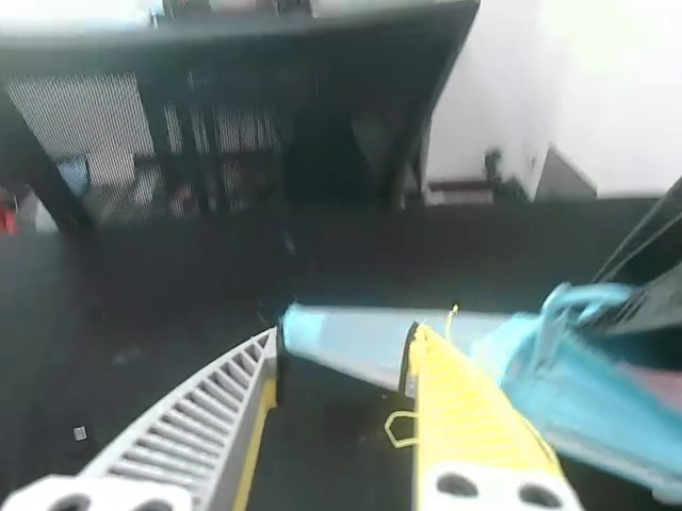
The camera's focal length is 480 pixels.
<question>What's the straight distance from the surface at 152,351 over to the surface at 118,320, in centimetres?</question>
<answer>~5cm</answer>
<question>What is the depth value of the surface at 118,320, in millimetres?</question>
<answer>409mm or so.</answer>
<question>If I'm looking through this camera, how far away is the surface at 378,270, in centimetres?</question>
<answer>About 44cm.</answer>
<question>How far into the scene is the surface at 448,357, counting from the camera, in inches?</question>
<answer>The surface at 448,357 sits about 5in away.</answer>
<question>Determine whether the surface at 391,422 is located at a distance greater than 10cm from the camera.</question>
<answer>yes</answer>
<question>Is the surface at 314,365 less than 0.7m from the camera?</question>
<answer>yes</answer>
